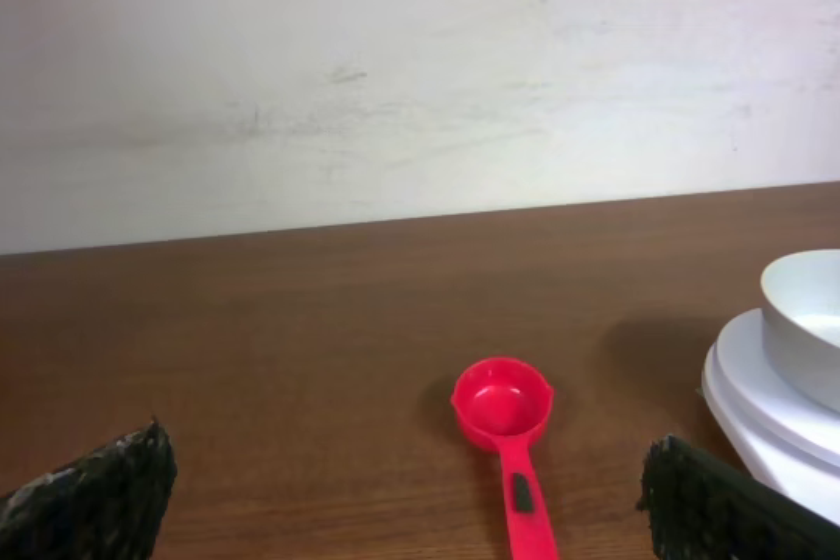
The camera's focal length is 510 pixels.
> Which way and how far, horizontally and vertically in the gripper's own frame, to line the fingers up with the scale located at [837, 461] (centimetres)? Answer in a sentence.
It's 20.7 cm to the right and 11.5 cm down in the gripper's frame.
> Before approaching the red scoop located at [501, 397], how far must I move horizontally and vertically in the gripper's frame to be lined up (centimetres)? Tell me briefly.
Shift 5.4 cm to the right and 13.7 cm down.
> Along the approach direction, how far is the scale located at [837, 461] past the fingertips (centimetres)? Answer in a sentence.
Projected onto the approach axis, the distance from the fingertips to the scale located at [837, 461] comes to 11.1 cm.
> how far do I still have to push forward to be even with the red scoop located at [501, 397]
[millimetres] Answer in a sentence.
The axial distance from the jaws to the red scoop located at [501, 397] is 187 mm.
